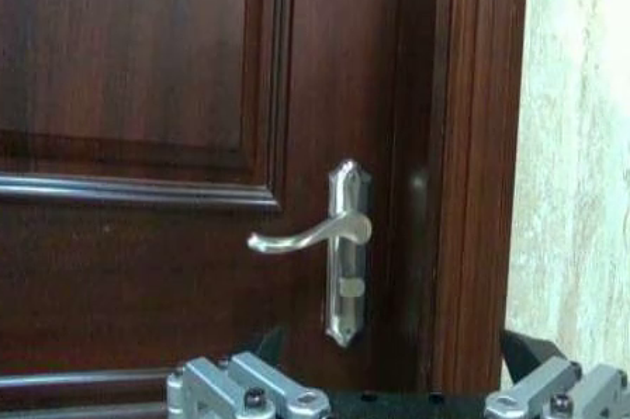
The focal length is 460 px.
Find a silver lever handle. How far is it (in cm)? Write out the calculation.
Location: (349, 225)
Opposite edges: (247, 240), (370, 226)
Size in pixels = √((370 - 247)² + (240 - 226)²) = 124 px
Real size ≈ 11.9 cm
Distance = focal length × real size / size in pixels = 460 × 11.9 / 124 = 44.1 cm
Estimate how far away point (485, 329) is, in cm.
41.9
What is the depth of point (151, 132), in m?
0.45
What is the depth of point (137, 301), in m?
0.45
